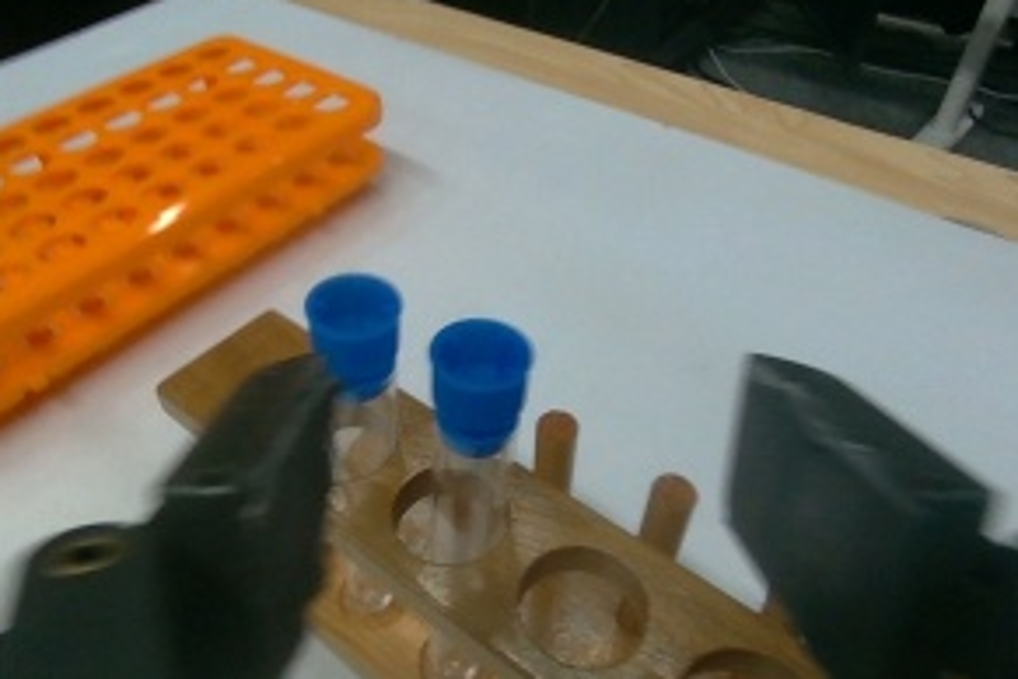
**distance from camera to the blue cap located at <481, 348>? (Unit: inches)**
That's 4.8 inches.

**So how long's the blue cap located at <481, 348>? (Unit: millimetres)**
23 millimetres.

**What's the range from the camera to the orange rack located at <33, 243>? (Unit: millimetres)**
Around 280 millimetres.

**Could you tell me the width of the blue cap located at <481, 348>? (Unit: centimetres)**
Close to 1.3 centimetres.

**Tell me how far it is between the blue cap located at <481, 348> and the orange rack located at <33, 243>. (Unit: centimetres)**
Around 22.9 centimetres.

